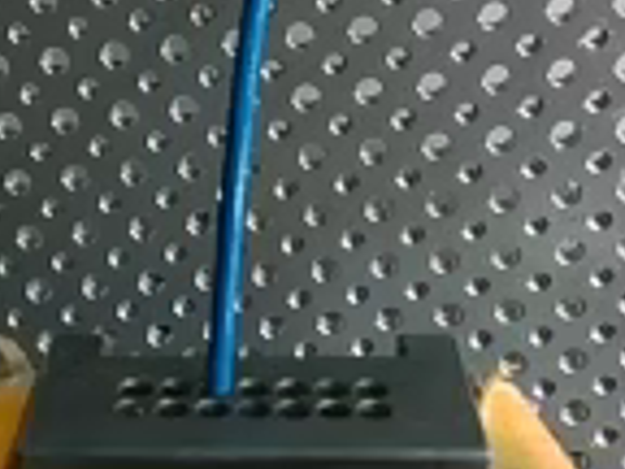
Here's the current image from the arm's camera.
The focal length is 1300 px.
Tell me if the point at [379, 201] is nearer to the camera than 200mm. Answer: No
Please tell me the depth of the point at [71, 241] as seen from the camera. Measure in millimeters. Answer: 442
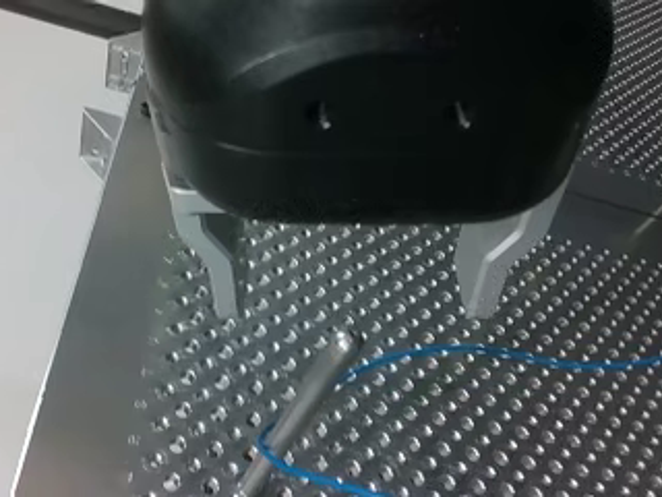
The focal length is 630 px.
Tell me if the point at [34, 255] is nearer to the camera than 660mm. Answer: Yes
Please tell me the depth of the point at [377, 259] as seen from the camera. Measure in millimeters. Answer: 469
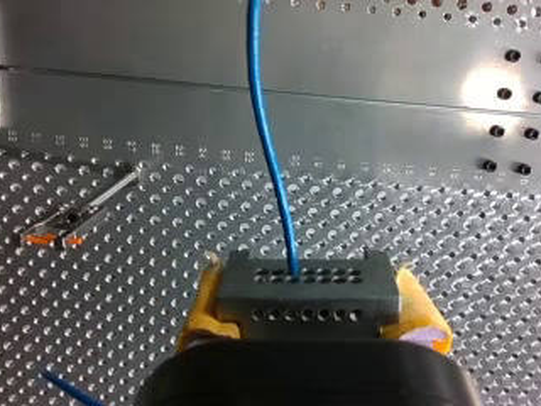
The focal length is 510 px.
Tell me if the point at [347, 98] is nearer to the camera than 700mm. Answer: Yes
Please tell me the depth of the point at [320, 220] as seen from the camera. Measure in millimeters. Answer: 454
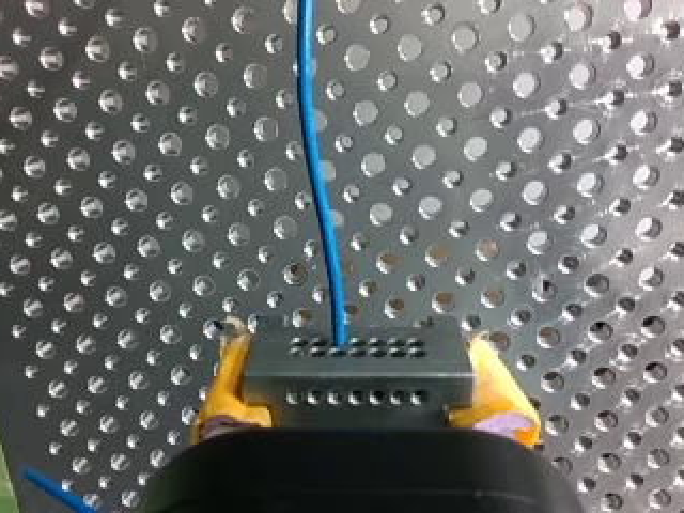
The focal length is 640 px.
Tell me if the point at [659, 238] is nearer to the camera than 100mm. Answer: No
Please tell me the depth of the grey connector block at [358, 358] as seen from the camera. Measure in millimeters. Answer: 116
